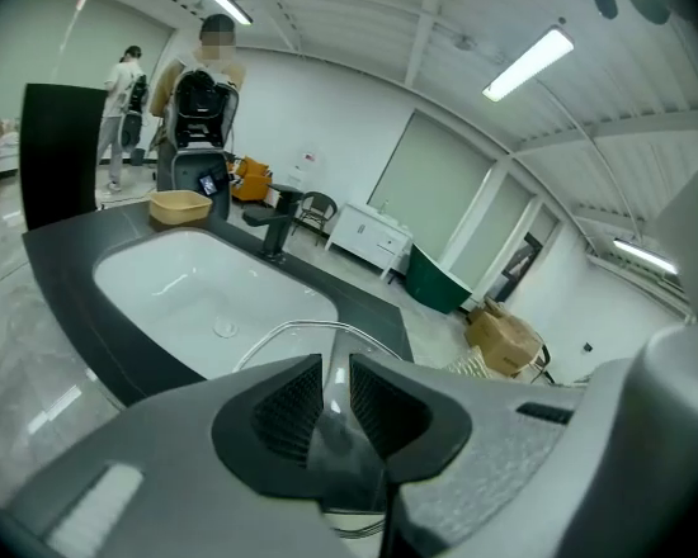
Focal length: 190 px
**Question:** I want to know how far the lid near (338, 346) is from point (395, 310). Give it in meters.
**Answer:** ~0.275 m

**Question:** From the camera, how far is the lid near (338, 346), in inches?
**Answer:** ~13.2 in

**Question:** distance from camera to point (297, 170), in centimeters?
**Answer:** ~255.4 cm

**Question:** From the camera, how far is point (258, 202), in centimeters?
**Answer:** ~301.0 cm

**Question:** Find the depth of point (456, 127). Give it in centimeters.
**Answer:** ~229.6 cm

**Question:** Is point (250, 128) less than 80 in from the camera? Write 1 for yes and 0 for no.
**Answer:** 0

